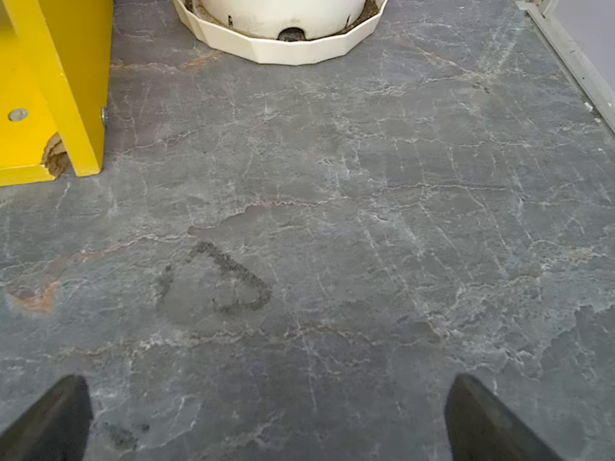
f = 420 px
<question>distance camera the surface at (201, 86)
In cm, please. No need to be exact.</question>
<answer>Approx. 25 cm.</answer>
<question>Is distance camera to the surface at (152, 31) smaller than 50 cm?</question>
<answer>Yep.</answer>
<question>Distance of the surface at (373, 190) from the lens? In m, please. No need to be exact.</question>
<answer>Approx. 0.23 m.</answer>
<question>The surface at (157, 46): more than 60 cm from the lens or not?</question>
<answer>Nope.</answer>
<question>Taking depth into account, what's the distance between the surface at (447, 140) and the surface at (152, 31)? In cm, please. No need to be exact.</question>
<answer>Approx. 21 cm.</answer>
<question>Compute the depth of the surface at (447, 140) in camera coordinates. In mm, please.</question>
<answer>Approx. 253 mm.</answer>
